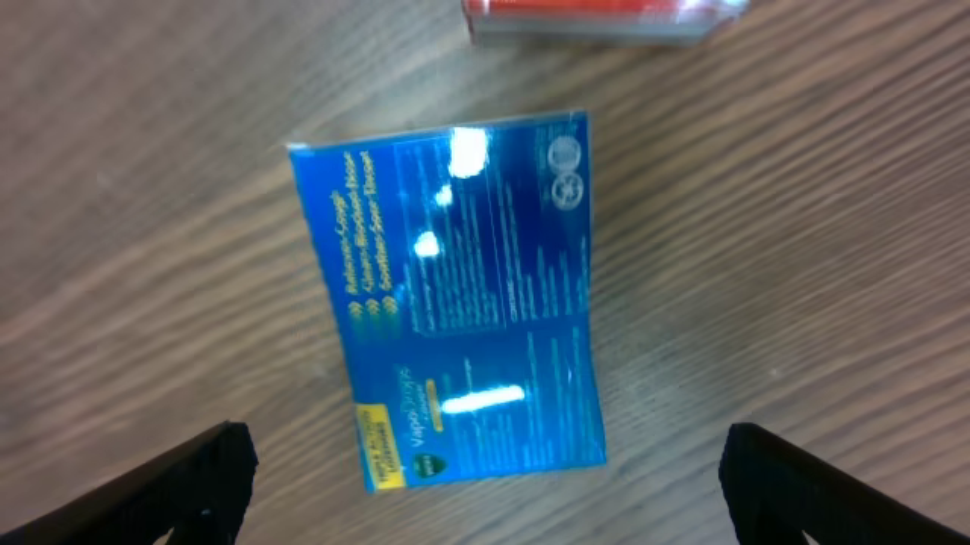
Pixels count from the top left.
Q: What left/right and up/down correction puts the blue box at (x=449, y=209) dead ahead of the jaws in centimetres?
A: left 0.9 cm and up 3.0 cm
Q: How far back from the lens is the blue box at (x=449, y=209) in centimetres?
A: approx. 13.4 cm
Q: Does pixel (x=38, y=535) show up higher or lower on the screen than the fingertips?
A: lower
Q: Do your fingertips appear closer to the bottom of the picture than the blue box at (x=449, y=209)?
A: yes
